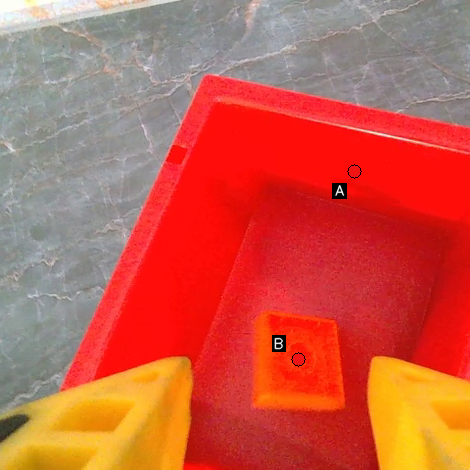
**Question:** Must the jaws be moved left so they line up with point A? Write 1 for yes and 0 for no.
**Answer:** 0

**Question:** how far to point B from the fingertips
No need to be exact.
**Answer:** 53 mm.

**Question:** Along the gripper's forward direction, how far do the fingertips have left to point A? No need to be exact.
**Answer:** 81 mm.

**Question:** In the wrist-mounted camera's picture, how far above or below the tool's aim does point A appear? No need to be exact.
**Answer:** 26 mm up.

